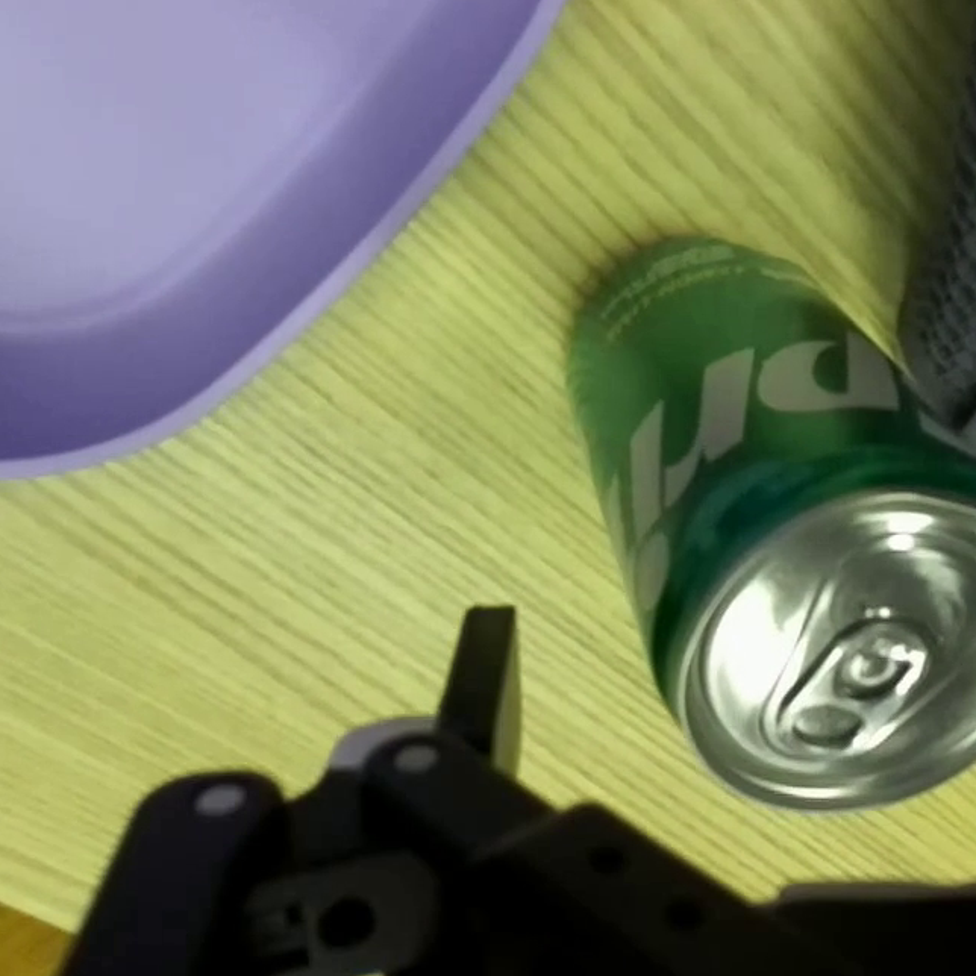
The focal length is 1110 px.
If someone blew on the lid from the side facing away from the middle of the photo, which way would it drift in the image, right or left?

Left

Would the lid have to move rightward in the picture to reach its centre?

No

